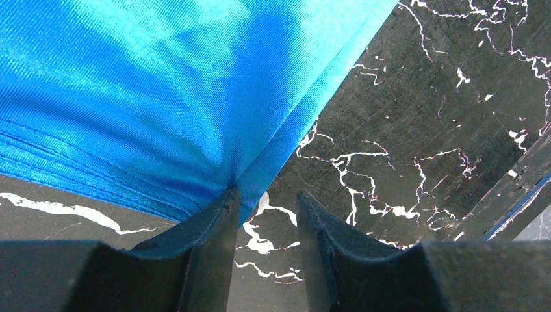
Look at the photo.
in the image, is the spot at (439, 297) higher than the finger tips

no

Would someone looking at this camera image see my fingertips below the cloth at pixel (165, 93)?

yes

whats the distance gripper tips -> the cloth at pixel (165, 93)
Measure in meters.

0.071 meters

